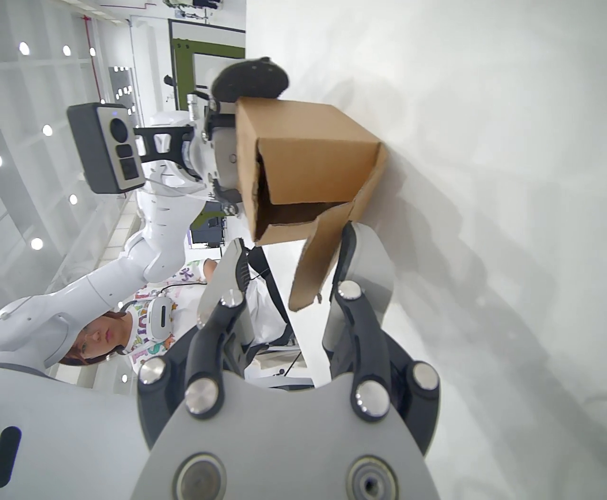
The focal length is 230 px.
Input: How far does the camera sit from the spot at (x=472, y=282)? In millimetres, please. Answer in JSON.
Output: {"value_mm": 99}
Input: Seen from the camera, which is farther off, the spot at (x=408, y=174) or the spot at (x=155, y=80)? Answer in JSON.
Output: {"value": "spot at (x=155, y=80)"}
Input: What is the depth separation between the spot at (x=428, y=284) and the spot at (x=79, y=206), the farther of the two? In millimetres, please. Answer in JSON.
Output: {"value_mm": 4324}
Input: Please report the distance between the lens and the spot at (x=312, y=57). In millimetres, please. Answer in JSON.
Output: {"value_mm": 215}
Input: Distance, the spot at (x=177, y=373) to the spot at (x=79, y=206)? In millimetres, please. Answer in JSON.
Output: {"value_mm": 6327}
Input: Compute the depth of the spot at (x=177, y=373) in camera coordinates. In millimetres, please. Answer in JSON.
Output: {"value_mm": 66}
